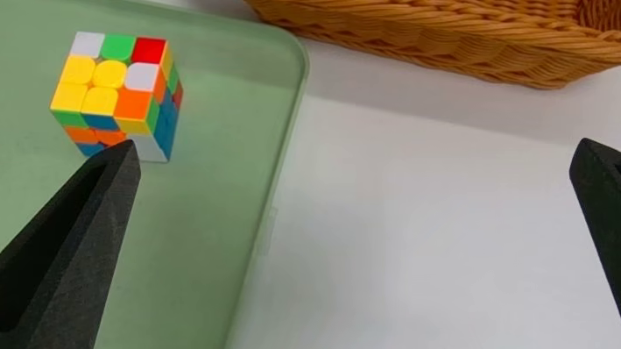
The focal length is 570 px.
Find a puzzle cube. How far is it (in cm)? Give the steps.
Pixel: (118, 94)
Endpoints: (55, 90), (180, 102)
Size in pixels = √((180 - 55)² + (102 - 90)²) = 126 px
True size ≈ 7.5 cm
Distance = focal length · true size / size in pixels = 570 · 7.5 / 126 = 33.9 cm
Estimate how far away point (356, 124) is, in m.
0.38
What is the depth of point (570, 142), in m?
0.37
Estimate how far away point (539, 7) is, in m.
0.40
